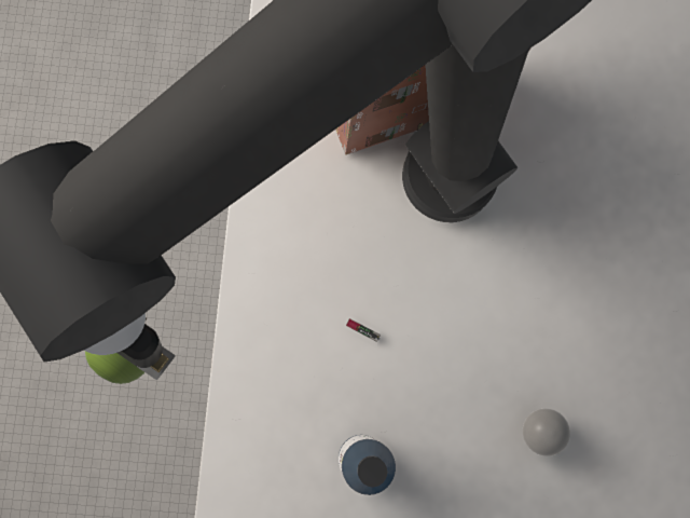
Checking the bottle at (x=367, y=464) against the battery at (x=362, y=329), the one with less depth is the bottle.
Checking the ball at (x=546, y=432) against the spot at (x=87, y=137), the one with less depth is the ball at (x=546, y=432).
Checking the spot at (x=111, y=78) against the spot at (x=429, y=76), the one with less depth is the spot at (x=429, y=76).
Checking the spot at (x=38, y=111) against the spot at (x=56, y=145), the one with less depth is the spot at (x=56, y=145).
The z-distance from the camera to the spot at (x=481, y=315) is 102.8 cm.
